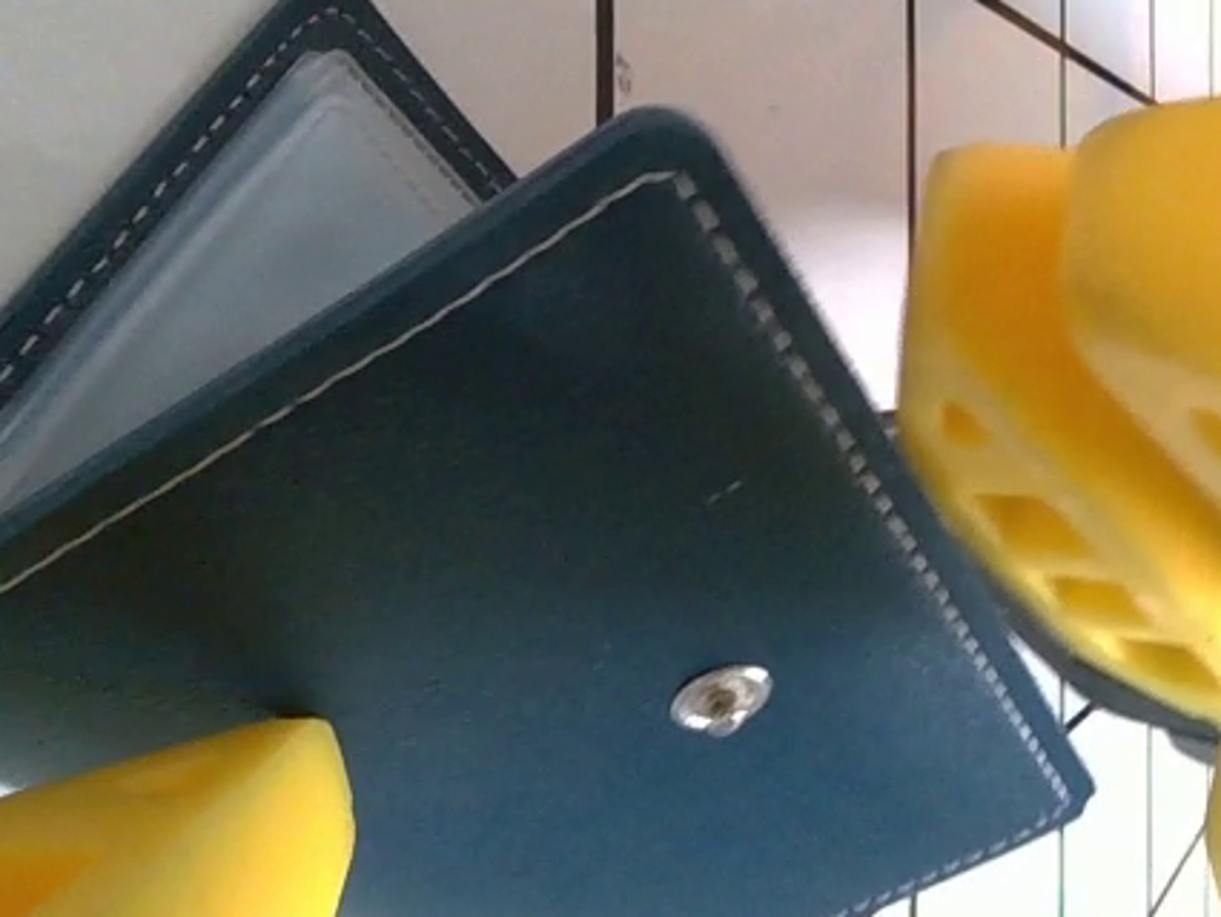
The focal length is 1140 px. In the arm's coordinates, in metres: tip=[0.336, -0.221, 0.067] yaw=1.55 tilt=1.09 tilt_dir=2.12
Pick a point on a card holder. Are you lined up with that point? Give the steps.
Card holder: at (517, 482)
Where the gripper would land if lowered straight down: (661, 750)
Offset right in the image ~ -0.022 m
Offset up in the image ~ 0.026 m
Image right, in the arm's axes = (cos(yaw), sin(yaw)) = (cos(1.55), sin(1.55)) = (0.021, 1.000)
Image up, in the arm's axes = (-sin(yaw), cos(yaw)) = (-1.000, 0.021)
Move = offset right * image right + offset up * image up = -0.022 * (0.021, 1.000) + 0.026 * (-1.000, 0.021) = (-0.026, -0.021) m
Target = tip + move = (0.336, -0.221) + (-0.026, -0.021) = (0.310, -0.242) m
Length of the move = sqrt((-0.026)**2 + (-0.021)**2) = 0.033 m
Lined up (within 0.02 m)? 0.033 >= 0.02, so no
